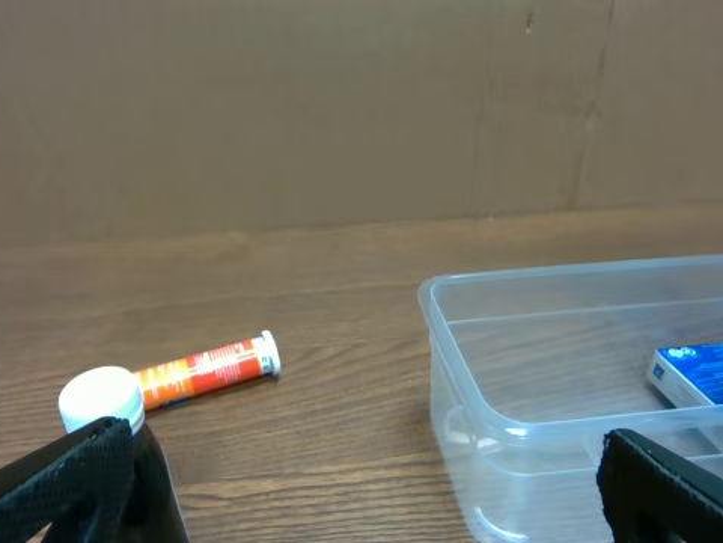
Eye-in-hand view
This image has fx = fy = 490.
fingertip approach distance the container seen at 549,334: 21.4 cm.
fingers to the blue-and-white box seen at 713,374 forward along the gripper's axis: 18.5 cm.
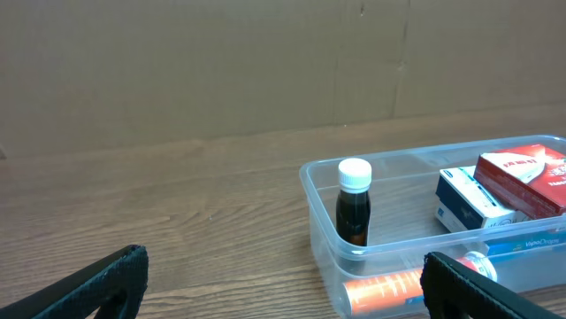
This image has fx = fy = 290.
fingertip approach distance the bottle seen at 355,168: 15.6 cm.
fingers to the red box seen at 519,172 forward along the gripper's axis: 16.4 cm.
